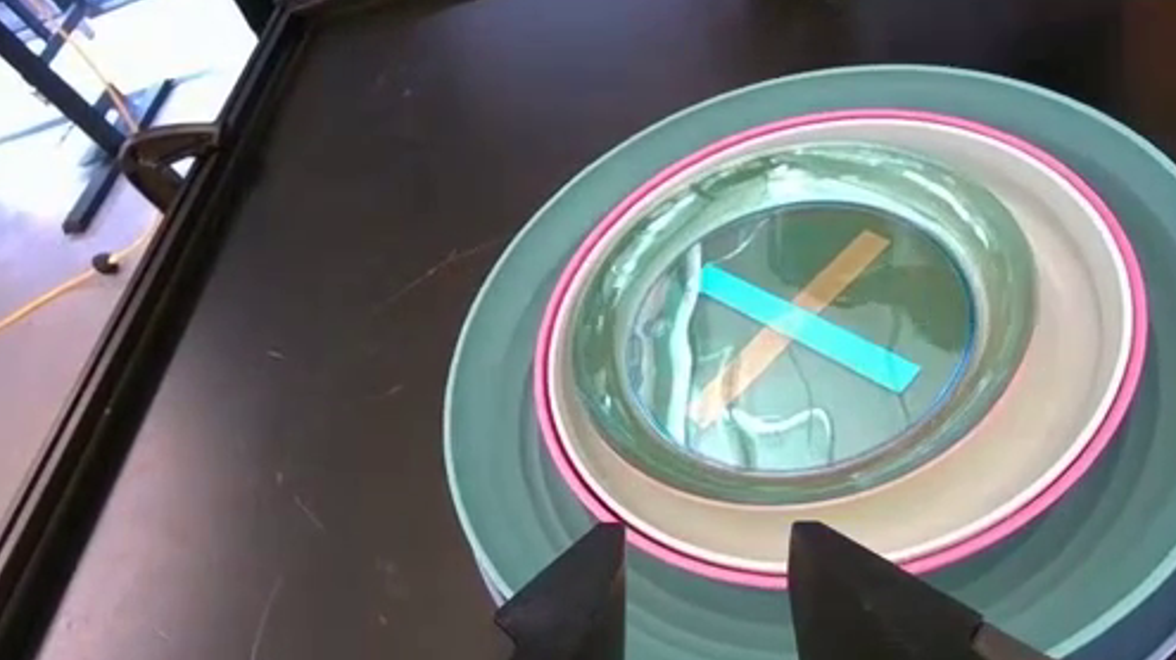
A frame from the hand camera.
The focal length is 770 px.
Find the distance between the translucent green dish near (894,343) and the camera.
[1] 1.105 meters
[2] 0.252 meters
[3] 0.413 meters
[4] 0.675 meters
[2]
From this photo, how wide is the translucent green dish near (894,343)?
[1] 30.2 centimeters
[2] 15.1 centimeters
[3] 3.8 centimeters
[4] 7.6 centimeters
[2]
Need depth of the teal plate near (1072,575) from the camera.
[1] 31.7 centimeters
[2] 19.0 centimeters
[2]
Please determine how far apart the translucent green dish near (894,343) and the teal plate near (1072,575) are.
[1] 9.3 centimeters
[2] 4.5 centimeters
[1]
